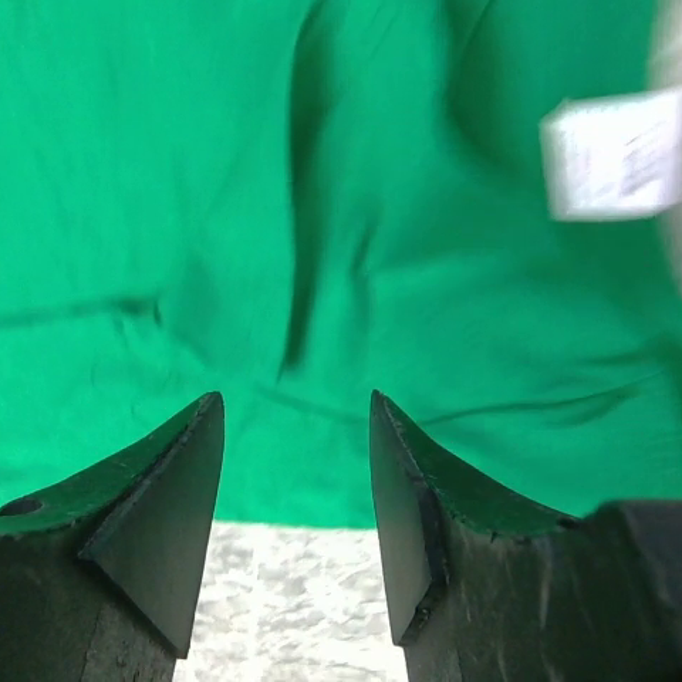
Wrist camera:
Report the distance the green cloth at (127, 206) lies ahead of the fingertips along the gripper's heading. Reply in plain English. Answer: About 3.9 in, forward only.
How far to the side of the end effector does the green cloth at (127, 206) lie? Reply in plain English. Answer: 2.7 in left, approximately.
